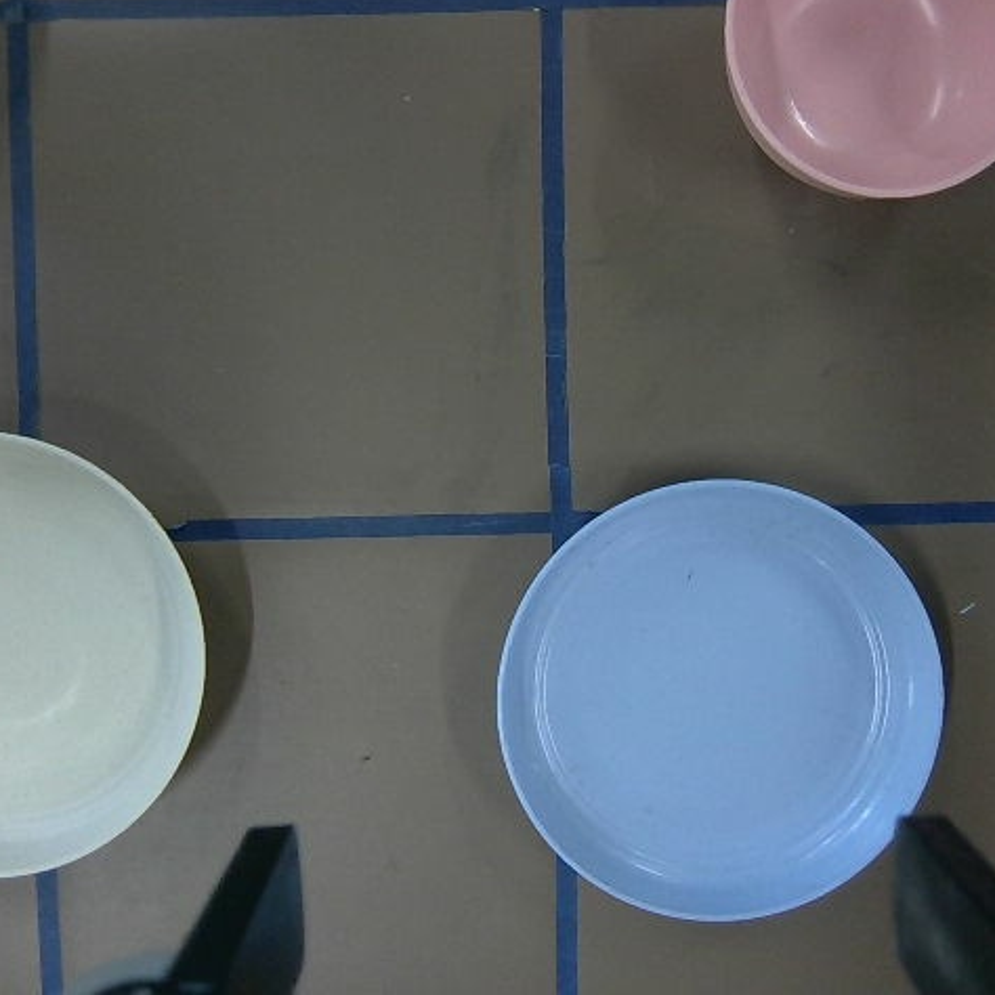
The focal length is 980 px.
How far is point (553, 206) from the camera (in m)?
0.45
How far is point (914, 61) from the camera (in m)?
0.44
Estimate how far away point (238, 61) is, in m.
0.45
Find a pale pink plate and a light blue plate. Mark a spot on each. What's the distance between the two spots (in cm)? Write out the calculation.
Pale pink plate: pixel (876, 91), depth ≈ 44.0 cm
Light blue plate: pixel (721, 689), depth ≈ 45.8 cm
Offset in the image plane ≈ 28.2 cm
Depth offset = 45.8 - 44.0 = 1.8 cm
Total distance = √(offset in the image plane² + depth offset²) = √(28.2² + 1.8²) = 28.3 cm
